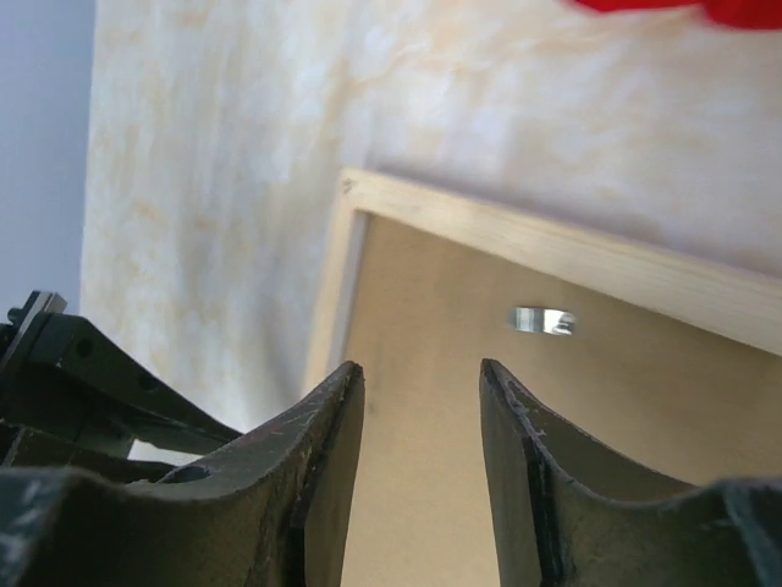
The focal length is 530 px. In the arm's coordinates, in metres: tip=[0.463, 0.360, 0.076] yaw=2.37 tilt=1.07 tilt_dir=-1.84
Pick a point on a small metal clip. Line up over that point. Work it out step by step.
Small metal clip: pixel (544, 321)
Spot straight below the gripper: (516, 357)
Error right in the picture ≈ 0.014 m
Error up in the picture ≈ 0.013 m
Picture right, in the arm's axes = (cos(yaw), sin(yaw)) = (cos(2.37), sin(2.37)) = (-0.717, 0.697)
Picture up, in the arm's axes = (-sin(yaw), cos(yaw)) = (-0.697, -0.717)
Move = error right * picture right + error up * picture up = 0.014 * (-0.717, 0.697) + 0.013 * (-0.697, -0.717) = (-0.019, 0.000) m
New position = tip + move = (0.463, 0.360) + (-0.019, 0.000) = (0.444, 0.360) m
Distance to move = sqrt((-0.019)^2 + 0.000^2) = 0.019 m
Lined up before moving (within 0.02 m)? 0.019 < 0.02, so yes
